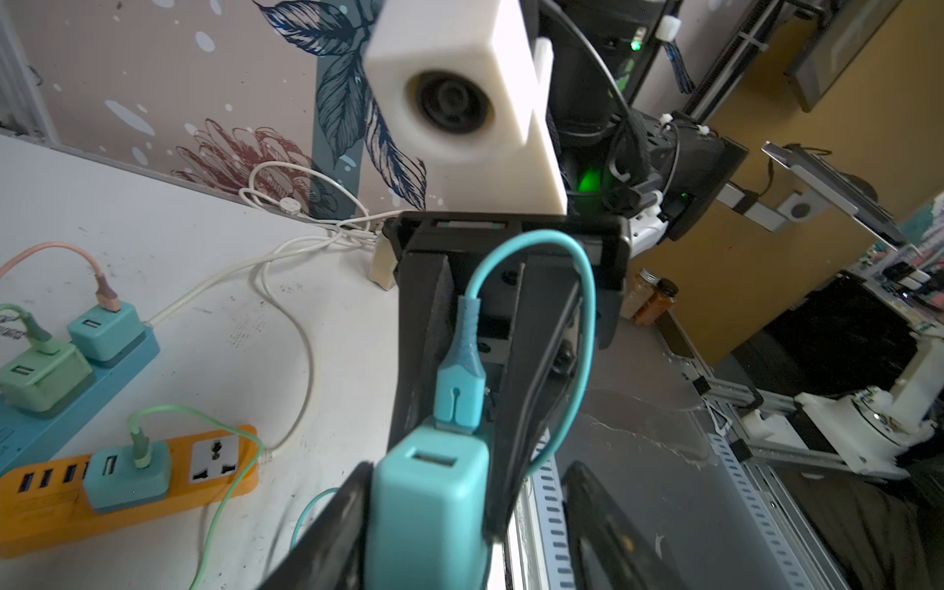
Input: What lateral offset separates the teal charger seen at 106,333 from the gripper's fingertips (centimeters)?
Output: left by 31.6
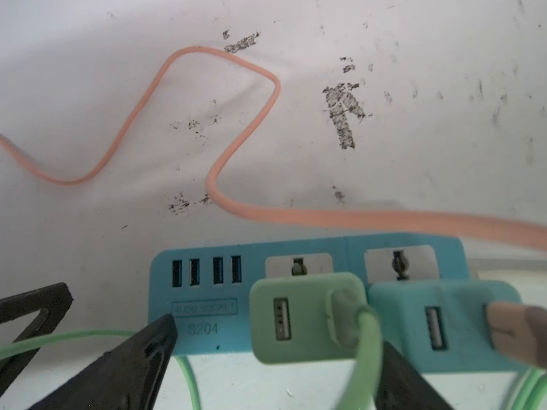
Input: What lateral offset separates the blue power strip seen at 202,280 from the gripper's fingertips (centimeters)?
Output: left by 2.9
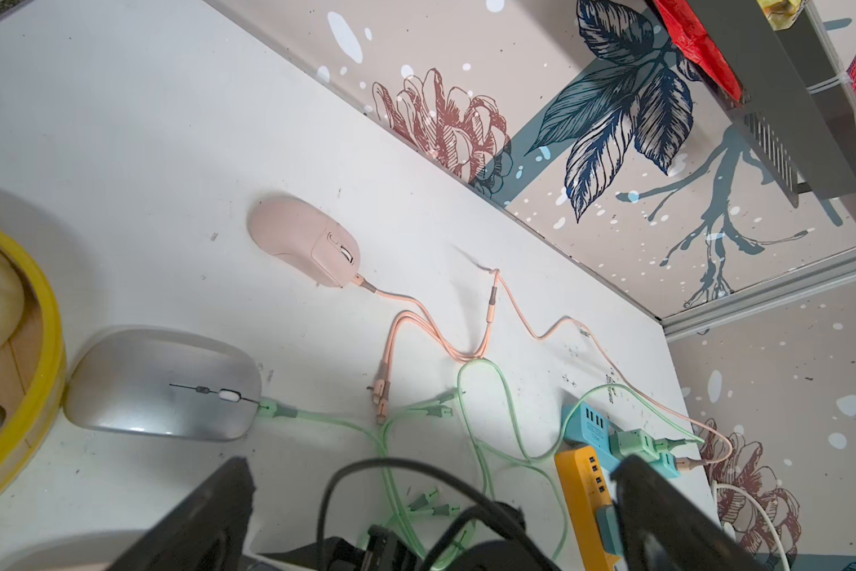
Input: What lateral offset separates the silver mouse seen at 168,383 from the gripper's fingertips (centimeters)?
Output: left by 17.5
